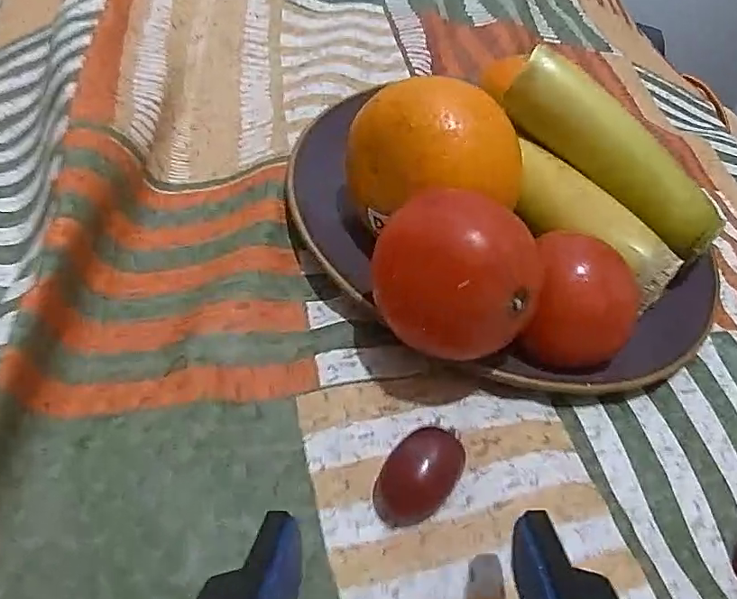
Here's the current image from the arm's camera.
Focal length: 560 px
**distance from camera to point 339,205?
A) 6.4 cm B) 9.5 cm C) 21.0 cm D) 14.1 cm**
C

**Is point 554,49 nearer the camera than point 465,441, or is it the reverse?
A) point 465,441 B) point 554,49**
A

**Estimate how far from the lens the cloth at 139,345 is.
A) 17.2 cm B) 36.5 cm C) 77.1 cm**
A

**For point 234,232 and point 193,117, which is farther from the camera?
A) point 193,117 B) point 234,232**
A

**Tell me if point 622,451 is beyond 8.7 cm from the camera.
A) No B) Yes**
B

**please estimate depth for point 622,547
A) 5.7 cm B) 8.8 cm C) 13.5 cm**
C

